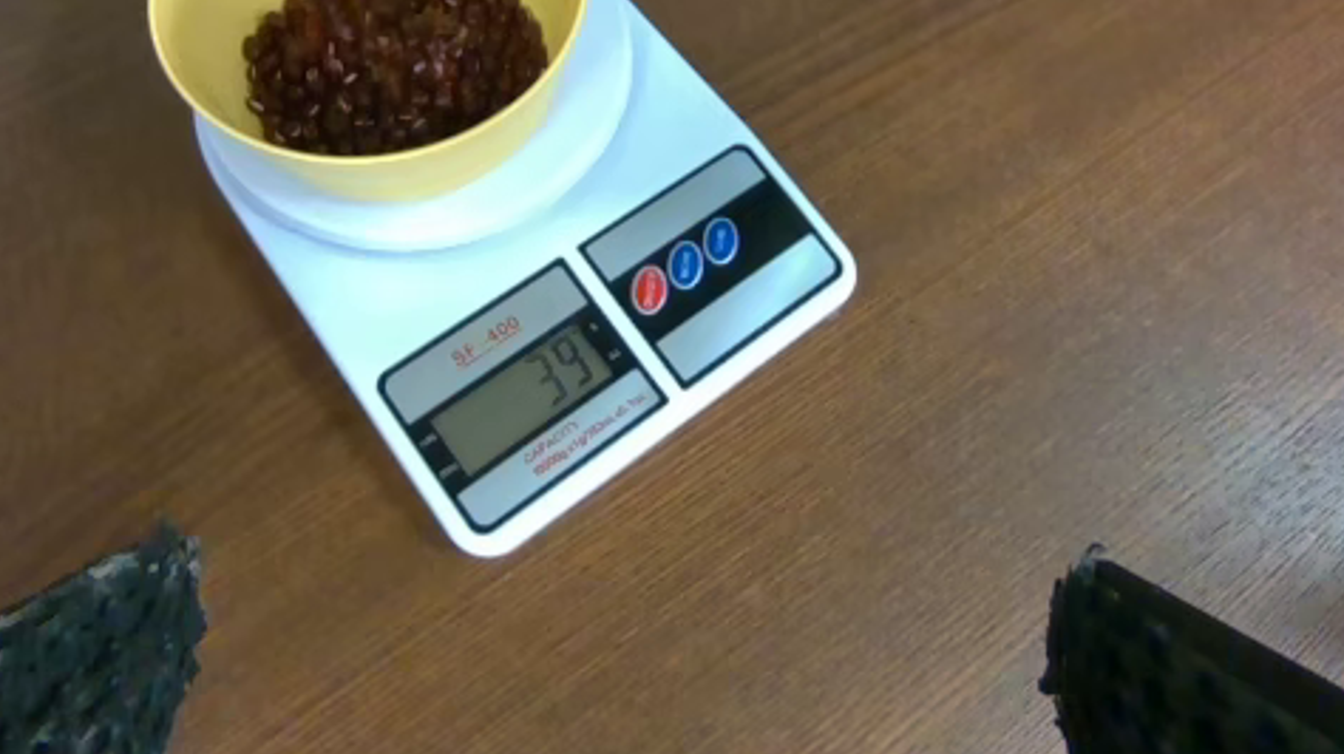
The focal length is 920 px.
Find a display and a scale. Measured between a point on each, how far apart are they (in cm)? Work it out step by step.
Display: at (560, 372), depth ≈ 27.8 cm
Scale: at (540, 307), depth ≈ 28.3 cm
Gap across the image ≈ 2.1 cm
Depth gap = 28.3 - 27.8 = 0.5 cm
Straight-line distance = √(gap across the image² + depth gap²) = √(2.1² + 0.5²) = 2.2 cm
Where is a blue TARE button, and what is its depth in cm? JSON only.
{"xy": [724, 233], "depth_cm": 29.9}
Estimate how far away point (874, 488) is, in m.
0.29
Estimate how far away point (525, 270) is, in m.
0.29
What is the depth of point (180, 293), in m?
0.30
